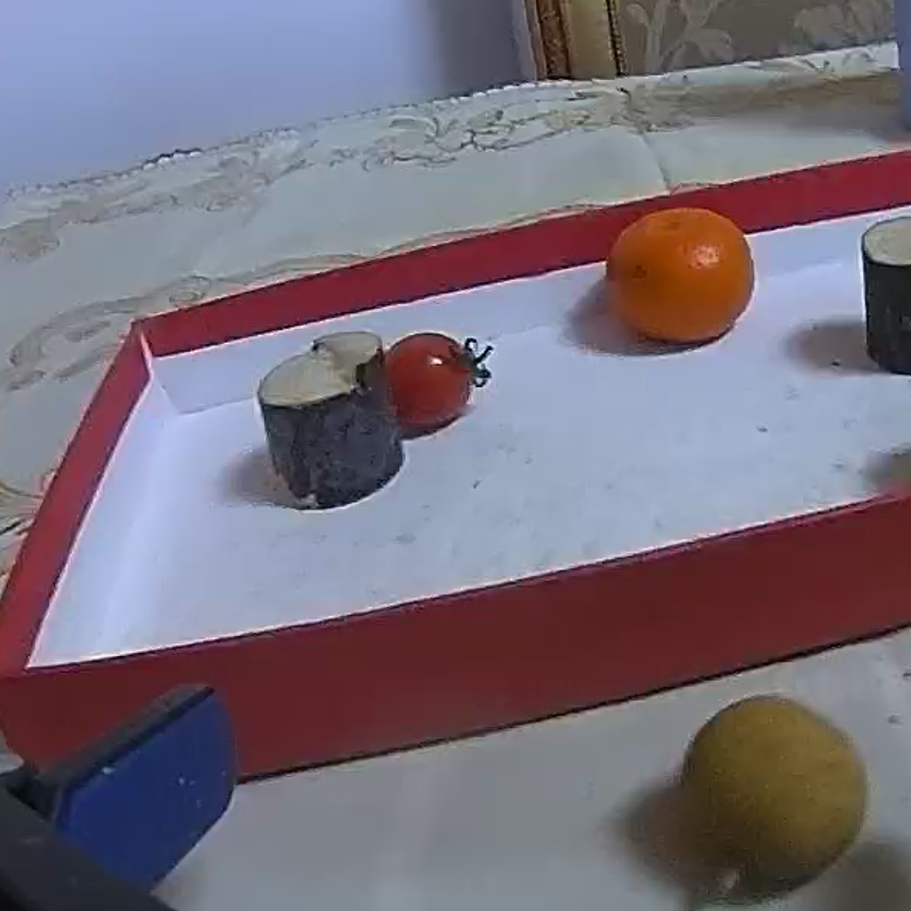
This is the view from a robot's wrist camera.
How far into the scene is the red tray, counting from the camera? Approximately 197 millimeters
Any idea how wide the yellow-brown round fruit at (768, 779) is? Approximately 26 millimeters
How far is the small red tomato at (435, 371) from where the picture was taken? Approximately 305 millimeters
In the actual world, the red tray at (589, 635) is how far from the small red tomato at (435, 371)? Approximately 127 millimeters
